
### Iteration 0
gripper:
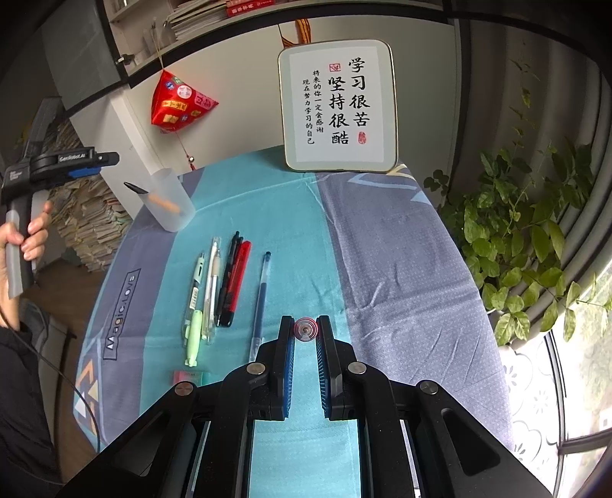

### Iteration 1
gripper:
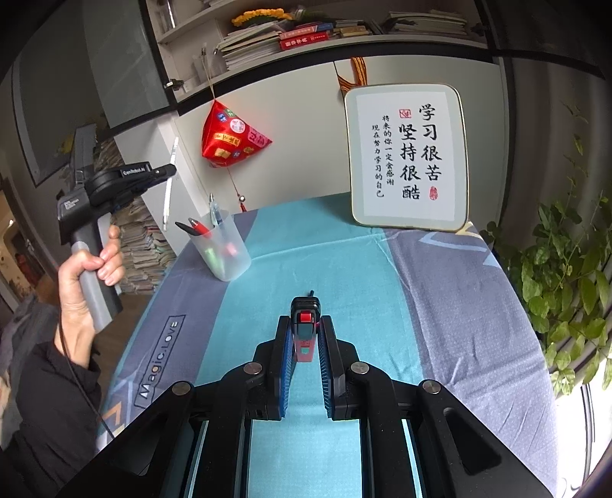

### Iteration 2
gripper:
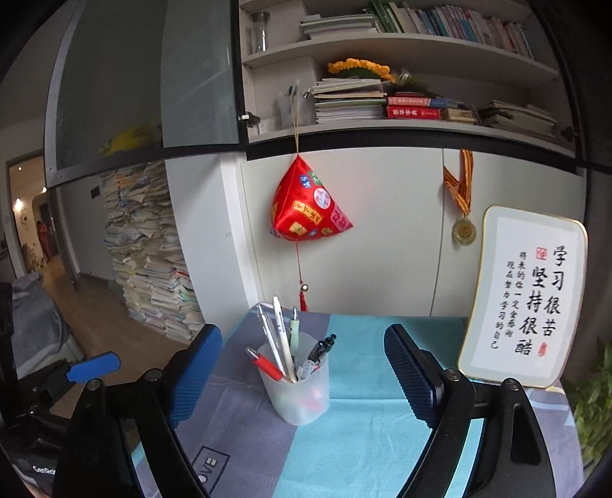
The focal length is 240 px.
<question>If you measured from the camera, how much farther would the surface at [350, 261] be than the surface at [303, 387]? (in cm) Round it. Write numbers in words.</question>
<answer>Forty-one centimetres</answer>
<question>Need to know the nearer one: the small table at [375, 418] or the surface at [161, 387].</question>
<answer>The surface at [161, 387]</answer>
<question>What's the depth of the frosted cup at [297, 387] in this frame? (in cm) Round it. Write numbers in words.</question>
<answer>Twenty centimetres</answer>
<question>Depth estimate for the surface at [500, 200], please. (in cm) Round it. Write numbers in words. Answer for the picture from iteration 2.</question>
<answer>Forty-one centimetres</answer>
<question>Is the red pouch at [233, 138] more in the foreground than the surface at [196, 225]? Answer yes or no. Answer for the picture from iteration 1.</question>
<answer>No</answer>
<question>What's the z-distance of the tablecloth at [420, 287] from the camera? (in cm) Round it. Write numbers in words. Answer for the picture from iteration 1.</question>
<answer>Twenty-six centimetres</answer>
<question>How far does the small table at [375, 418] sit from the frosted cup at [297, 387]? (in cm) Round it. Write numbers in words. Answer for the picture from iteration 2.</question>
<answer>Twelve centimetres</answer>
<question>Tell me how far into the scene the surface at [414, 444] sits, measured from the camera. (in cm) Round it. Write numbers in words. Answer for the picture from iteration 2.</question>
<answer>Eighteen centimetres</answer>
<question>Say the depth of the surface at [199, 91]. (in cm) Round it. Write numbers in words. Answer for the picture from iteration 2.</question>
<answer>Forty-one centimetres</answer>
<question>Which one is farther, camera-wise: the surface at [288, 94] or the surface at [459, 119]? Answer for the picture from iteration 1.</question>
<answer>The surface at [288, 94]</answer>
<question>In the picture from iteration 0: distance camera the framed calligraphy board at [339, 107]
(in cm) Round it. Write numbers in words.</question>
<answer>Thirty-two centimetres</answer>
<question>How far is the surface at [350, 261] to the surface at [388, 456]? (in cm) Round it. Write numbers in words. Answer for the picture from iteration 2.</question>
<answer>Forty-eight centimetres</answer>
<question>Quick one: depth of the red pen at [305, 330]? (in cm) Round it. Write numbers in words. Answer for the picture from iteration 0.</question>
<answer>Eleven centimetres</answer>
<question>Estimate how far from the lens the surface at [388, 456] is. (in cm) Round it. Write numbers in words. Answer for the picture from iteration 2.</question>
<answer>Eighteen centimetres</answer>
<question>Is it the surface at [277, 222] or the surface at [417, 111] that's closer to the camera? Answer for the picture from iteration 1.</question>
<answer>The surface at [417, 111]</answer>
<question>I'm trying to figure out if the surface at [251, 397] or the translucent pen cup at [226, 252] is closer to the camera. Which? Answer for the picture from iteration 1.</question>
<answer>The surface at [251, 397]</answer>
